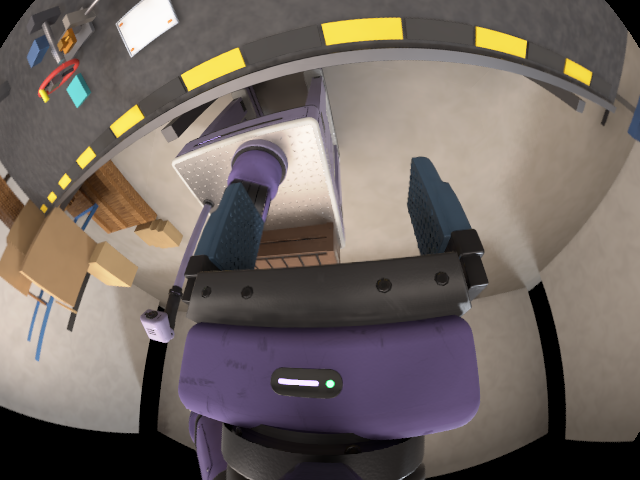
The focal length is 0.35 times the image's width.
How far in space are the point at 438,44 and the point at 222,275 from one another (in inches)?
30.77

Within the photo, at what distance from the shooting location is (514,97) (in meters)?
1.046

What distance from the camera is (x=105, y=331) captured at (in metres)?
3.393

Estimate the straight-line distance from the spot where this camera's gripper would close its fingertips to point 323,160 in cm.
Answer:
62.1

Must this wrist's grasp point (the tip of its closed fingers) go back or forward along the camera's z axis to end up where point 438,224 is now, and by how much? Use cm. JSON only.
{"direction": "back", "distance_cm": 4.9}

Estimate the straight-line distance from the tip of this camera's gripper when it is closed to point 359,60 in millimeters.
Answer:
604

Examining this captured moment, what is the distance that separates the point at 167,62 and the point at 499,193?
9.459 feet

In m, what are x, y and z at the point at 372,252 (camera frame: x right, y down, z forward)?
(0.693, 0.165, 2.911)

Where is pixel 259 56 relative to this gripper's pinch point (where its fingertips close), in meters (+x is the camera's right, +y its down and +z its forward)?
(-0.180, -0.505, 0.355)

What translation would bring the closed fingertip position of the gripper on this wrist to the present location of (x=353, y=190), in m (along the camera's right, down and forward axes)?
(0.308, -0.434, 1.918)

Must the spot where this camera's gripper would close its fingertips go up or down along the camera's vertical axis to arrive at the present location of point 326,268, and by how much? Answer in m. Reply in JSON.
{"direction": "down", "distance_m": 0.037}

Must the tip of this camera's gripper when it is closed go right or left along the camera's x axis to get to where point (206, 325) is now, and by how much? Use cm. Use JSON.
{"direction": "left", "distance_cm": 4.4}

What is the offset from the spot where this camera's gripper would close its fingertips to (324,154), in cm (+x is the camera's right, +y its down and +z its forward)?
(1.0, -24.7, 56.0)

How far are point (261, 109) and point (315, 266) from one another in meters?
1.634

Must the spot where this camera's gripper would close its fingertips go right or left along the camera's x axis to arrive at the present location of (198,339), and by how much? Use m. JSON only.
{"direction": "left", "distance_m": 0.045}

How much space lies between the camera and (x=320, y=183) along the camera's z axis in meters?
0.784

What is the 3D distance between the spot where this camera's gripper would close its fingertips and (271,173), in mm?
536

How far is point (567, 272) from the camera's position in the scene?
260.9 centimetres

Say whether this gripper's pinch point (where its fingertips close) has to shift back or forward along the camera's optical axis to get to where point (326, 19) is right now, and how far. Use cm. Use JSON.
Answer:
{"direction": "forward", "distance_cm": 27.1}

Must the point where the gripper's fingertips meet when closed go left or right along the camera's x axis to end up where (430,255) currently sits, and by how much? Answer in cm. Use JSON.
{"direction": "right", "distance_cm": 3.0}
